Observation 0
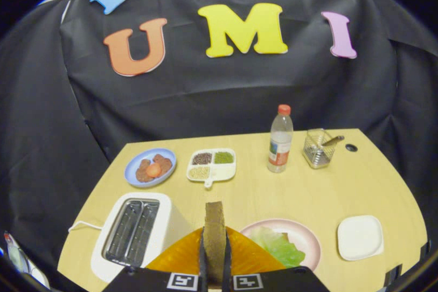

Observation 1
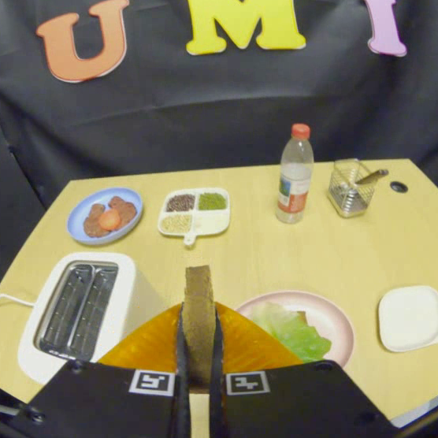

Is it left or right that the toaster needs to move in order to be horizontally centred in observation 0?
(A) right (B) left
(A)
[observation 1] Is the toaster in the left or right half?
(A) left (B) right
(A)
